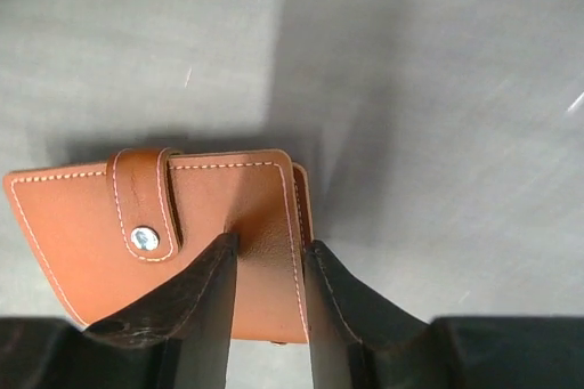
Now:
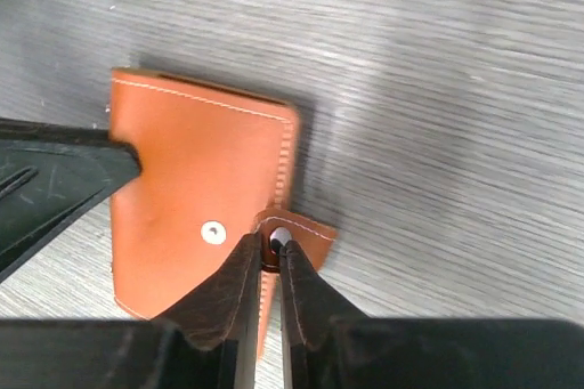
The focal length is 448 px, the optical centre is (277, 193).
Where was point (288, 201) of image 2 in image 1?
moved
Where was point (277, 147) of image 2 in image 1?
moved
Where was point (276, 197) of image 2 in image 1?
moved
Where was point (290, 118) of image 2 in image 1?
moved
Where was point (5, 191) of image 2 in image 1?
out of view
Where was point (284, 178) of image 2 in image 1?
moved
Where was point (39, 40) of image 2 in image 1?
out of view
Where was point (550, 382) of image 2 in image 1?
on the gripper
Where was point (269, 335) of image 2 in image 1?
out of view
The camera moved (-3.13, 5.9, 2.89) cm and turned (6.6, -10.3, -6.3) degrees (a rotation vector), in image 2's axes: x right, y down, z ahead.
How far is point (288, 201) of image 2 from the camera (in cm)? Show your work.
Same point in image 1: it moved, so can't triangulate
Estimated depth ≈ 15.8 cm
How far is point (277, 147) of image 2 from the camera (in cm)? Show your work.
Same point in image 1: it moved, so can't triangulate
Estimated depth ≈ 14.8 cm
